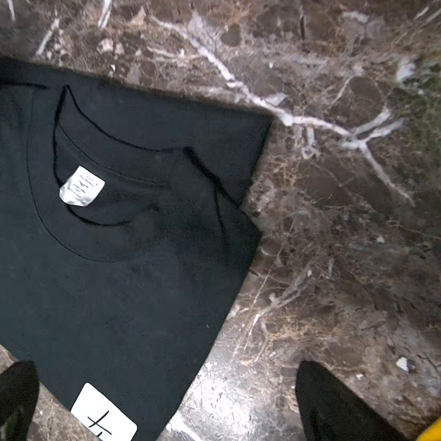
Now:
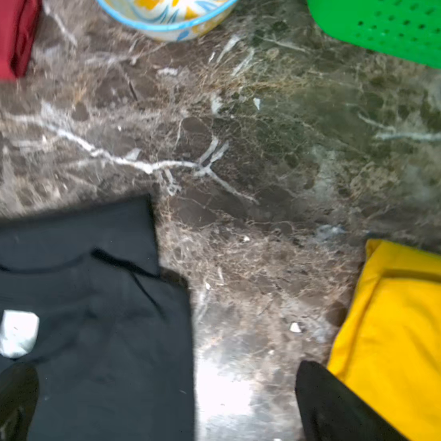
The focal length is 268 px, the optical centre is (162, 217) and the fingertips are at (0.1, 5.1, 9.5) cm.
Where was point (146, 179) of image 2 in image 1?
[281, 130]
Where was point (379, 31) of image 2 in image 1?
out of view
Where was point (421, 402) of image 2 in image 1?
out of view
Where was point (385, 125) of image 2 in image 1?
out of view
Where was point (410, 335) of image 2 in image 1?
out of view
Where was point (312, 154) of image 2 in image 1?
out of view
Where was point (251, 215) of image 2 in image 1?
[398, 215]
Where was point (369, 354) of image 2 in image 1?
out of view
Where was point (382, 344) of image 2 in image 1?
out of view
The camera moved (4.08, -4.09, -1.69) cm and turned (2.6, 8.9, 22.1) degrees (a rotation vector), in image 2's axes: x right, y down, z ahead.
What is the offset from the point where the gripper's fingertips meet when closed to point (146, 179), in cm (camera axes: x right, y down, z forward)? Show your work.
Match in image 1: (281, 130)
Lens distortion: small
With the camera's turn undone = (281, 130) rotated by (-2.6, -8.9, -22.1) degrees = (198, 118)
Parallax in y = 118 − 179 = -61 px
Pixels from centre = 118 − 217 = -99 px
Depth = (focal length × move down − pixels from centre × move ahead) ÷ parallax = (268 × (-4.09) − (-99) × (-1.69)) ÷ (-61) = (-1096.12 − 167.31) ÷ (-61) = -1263.43 ÷ (-61) = 20.7 cm
Right of the camera ≈ -1.2 cm
Down from the camera ≈ -2.8 cm
From the fingertips = (right, down, depth) − fingertips = (-1.2, -2.8, 20.7) − (0.1, 5.1, 9.5) = (-1.3, -7.9, 11.2) cm
Would the fingertips close on that exact spot? no
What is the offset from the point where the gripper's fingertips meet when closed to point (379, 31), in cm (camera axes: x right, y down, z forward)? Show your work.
Match in image 1: out of view, so can't triangulate
Depth ≈ 15.8 cm
Right of the camera ≈ 12.8 cm
Down from the camera ≈ -10.3 cm
From the fingertips = (right, down, depth) − fingertips = (12.8, -10.3, 15.8) − (0.1, 5.1, 9.5) = (12.7, -15.4, 6.3) cm
Would the fingertips close on that exact spot? no
